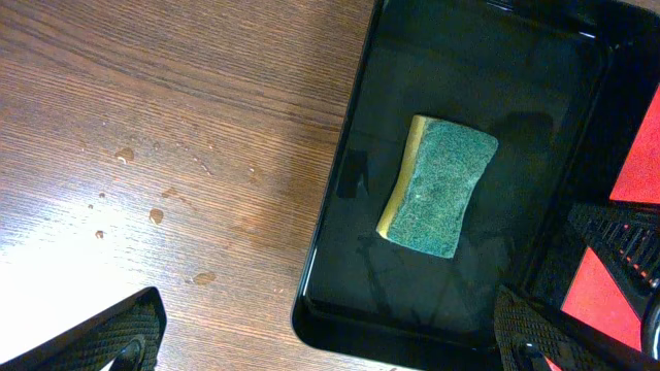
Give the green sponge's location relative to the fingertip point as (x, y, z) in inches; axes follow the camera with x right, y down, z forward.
(3.2, -2.3, 5.2)
